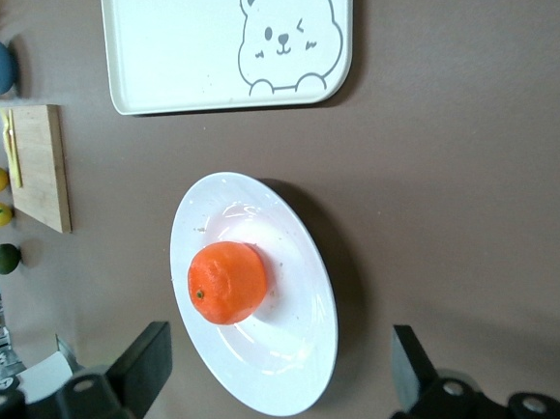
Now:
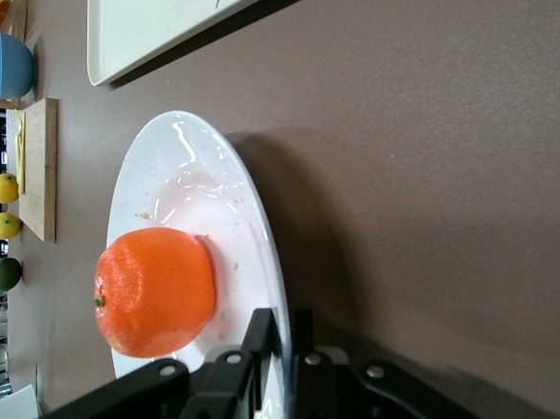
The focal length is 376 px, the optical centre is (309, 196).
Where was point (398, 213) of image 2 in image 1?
[385, 244]
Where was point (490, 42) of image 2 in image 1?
[431, 168]
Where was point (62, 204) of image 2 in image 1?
[77, 200]
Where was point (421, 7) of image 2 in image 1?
[396, 138]
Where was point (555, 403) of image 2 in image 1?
[457, 330]
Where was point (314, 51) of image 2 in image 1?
[331, 143]
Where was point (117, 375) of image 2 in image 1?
[189, 337]
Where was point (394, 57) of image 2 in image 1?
[381, 161]
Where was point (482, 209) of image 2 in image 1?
[427, 247]
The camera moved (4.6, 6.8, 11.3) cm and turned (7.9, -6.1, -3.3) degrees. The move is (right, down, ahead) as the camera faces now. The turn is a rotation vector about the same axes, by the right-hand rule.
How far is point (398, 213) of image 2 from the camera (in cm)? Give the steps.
Match in image 1: (385, 244)
Lens distortion: small
Without the rotation = (385, 244) rotated by (-7.9, 6.1, 3.3) degrees = (426, 306)
Shift in y = 306 - 213 = 93 px
Pixels from centre = 306 - 196 = 110 px
Depth = (focal length * move down - pixels from centre * move ahead) / shift = (376 * 6.8 - 110 * 11.3) / 93 = (2556.8 - 1243) / 93 = 1313.8 / 93 = 14.1 cm
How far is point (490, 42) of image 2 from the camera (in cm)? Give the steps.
Match in image 1: (431, 168)
Lens distortion: small
Without the rotation = (431, 168) rotated by (-7.9, 6.1, 3.3) degrees = (477, 228)
Shift in y = 228 - 42 = 186 px
Pixels from centre = 228 - 196 = 32 px
Depth = (focal length * move down - pixels from centre * move ahead) / shift = (376 * 6.8 - 32 * 11.3) / 186 = (2556.8 - 361.6) / 186 = 2195.2 / 186 = 11.8 cm
